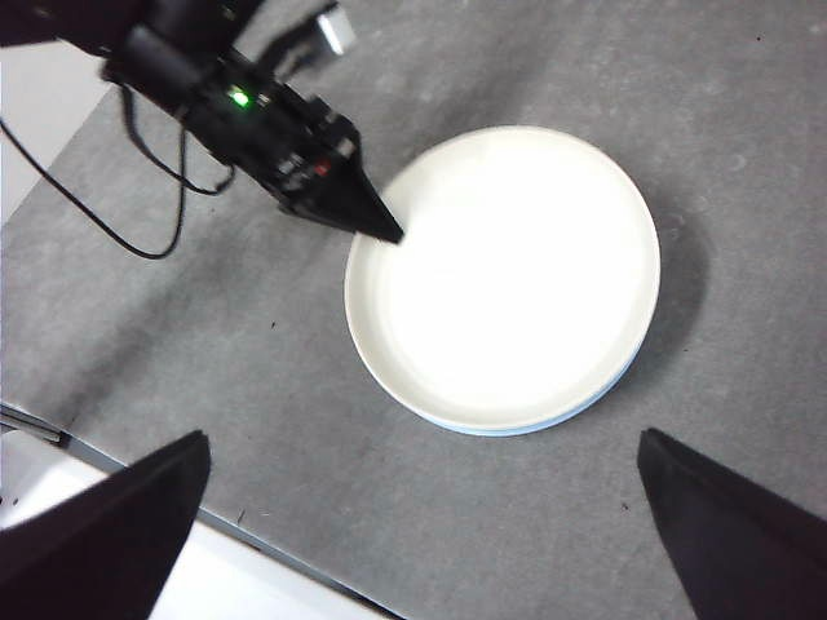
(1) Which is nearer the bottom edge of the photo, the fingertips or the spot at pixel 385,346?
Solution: The fingertips.
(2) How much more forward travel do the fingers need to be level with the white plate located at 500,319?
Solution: 27.0 centimeters.
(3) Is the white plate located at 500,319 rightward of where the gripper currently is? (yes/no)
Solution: Yes.
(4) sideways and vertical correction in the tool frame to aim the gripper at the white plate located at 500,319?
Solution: 5.3 centimeters to the right, then 8.2 centimeters down.
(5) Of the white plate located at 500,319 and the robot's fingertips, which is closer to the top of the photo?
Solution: The white plate located at 500,319.
